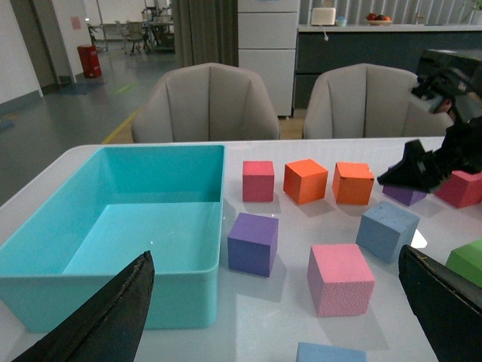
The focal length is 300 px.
**What depth would a depth sensor at the camera report for the pink foam cube seen at 258,173?**
I'd estimate 21.8 inches.

**the pink foam cube seen at 258,173 how wide**
About 2.2 inches across.

**Which is the more faraway one, the purple foam cube seen at 407,196 or the block seen at 340,277?**
The purple foam cube sits farther back.

